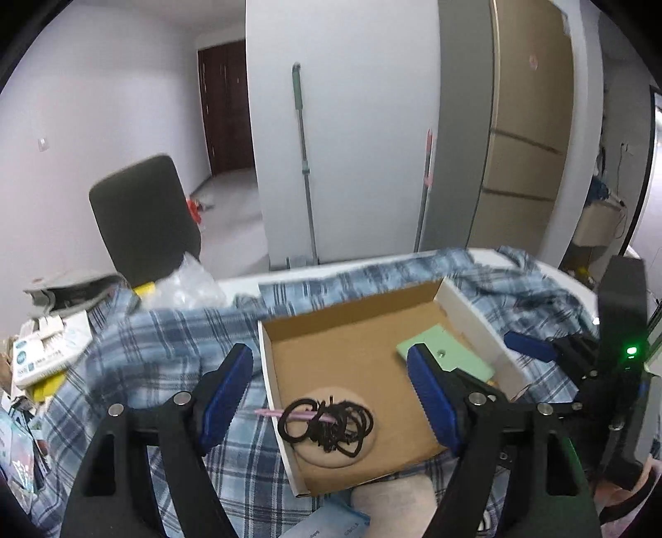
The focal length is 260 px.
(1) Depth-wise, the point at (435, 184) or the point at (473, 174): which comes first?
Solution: point at (473, 174)
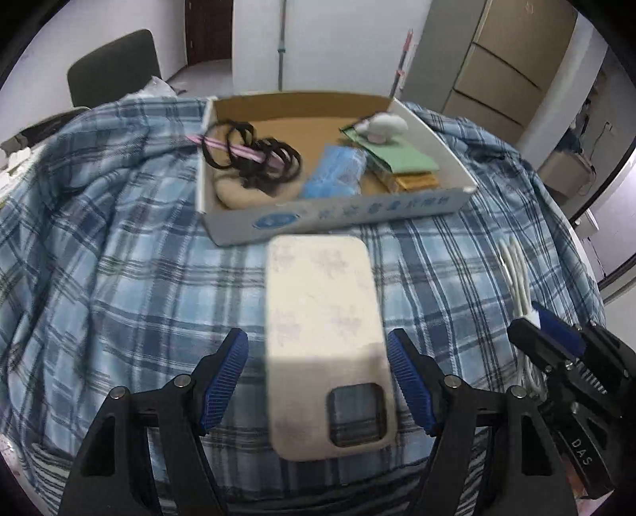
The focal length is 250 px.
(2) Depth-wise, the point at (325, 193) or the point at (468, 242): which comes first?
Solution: point at (325, 193)
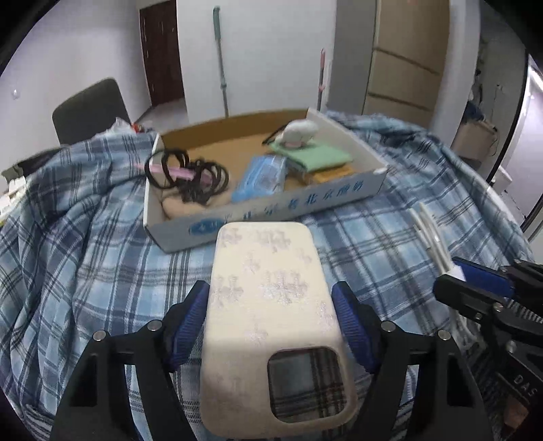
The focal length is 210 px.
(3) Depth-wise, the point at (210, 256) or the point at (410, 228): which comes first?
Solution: point at (210, 256)
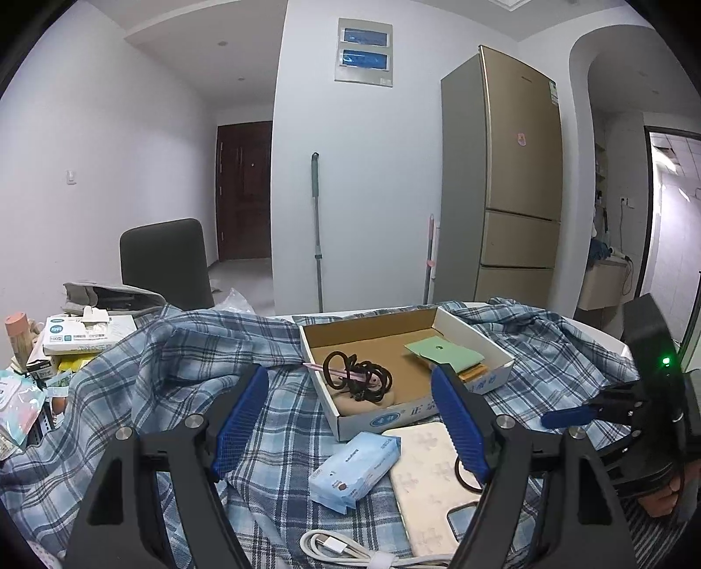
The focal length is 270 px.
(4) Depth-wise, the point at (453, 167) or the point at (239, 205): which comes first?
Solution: point at (453, 167)
